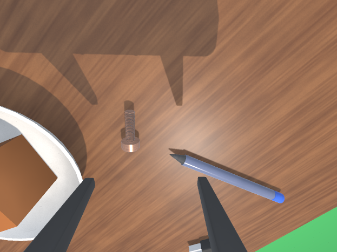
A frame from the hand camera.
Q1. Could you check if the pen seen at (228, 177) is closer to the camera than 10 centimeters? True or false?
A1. false

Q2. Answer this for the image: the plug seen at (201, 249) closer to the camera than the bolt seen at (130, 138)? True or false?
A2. false

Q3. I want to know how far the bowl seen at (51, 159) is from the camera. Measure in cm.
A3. 15.8 centimeters

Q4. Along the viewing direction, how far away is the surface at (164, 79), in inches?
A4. 5.3 inches

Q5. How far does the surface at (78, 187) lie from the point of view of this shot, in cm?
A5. 9.3 centimeters

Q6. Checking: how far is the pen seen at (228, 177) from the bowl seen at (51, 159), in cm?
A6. 16.2 centimeters

